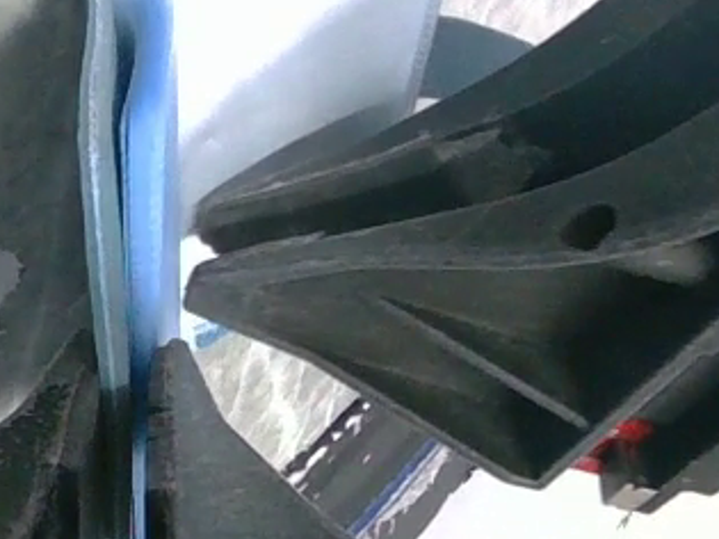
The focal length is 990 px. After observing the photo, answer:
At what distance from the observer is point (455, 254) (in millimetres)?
174

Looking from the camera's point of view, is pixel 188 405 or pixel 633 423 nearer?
pixel 188 405

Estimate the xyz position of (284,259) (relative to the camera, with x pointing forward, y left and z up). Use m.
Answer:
(0.187, 0.015, 0.002)

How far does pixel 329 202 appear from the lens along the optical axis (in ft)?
0.660

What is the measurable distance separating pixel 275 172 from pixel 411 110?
0.123ft

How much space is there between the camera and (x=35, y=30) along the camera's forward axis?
0.161m

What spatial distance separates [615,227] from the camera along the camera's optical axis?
0.162m

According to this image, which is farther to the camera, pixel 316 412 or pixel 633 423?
pixel 316 412

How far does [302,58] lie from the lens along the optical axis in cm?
19.5

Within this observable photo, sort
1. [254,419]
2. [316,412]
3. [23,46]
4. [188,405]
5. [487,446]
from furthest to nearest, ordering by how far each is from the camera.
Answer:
[316,412] > [254,419] > [487,446] > [23,46] > [188,405]

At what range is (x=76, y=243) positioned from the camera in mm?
190

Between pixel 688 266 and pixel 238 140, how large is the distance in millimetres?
84

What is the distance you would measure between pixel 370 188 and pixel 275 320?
0.106ft

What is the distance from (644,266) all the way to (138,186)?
0.083 meters

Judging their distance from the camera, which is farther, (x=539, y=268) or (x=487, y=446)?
(x=487, y=446)

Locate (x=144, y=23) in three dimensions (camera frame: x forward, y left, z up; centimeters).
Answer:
(14.5, 3.3, 3.7)

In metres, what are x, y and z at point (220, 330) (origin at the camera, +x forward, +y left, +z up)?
(0.241, 0.035, -0.015)

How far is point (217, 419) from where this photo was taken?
0.354 feet

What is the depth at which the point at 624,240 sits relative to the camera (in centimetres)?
16.0

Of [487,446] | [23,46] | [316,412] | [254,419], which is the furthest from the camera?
[316,412]

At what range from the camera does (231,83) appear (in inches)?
7.38

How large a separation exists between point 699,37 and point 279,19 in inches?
2.88

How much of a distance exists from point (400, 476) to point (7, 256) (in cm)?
25.2
